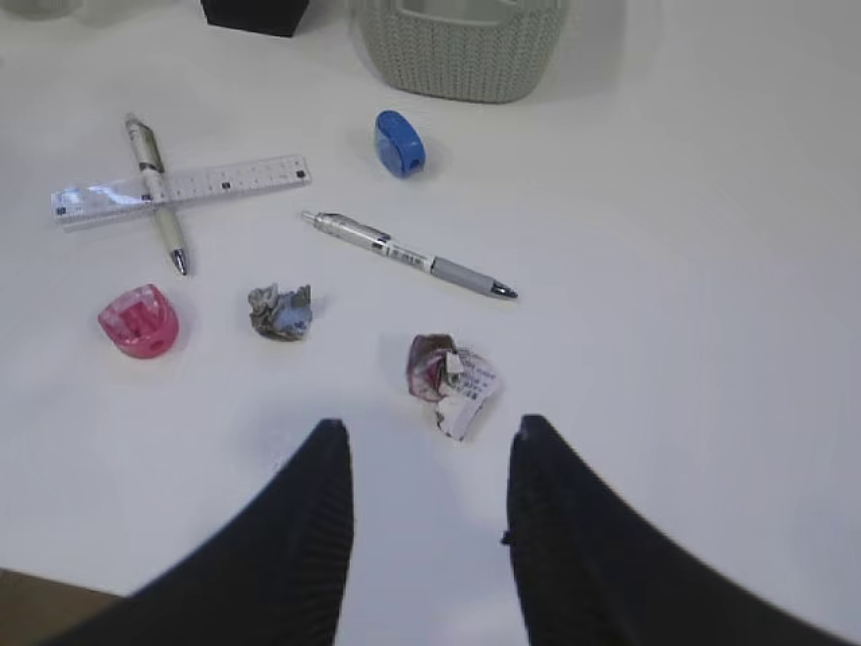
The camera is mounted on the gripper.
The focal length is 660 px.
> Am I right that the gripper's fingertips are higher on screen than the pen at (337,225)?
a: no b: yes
a
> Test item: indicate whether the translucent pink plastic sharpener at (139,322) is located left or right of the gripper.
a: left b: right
a
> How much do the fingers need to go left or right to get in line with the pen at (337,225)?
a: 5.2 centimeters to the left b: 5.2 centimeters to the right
a
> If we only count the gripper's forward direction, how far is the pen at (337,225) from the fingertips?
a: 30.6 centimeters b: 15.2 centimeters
a
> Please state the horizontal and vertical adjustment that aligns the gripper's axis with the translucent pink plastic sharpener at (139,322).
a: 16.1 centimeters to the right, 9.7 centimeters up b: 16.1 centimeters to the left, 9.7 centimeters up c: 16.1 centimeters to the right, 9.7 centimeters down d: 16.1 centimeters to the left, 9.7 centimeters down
d
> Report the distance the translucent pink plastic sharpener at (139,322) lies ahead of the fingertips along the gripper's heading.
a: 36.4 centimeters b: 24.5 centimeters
b
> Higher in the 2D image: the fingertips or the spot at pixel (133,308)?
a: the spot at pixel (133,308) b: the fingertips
a
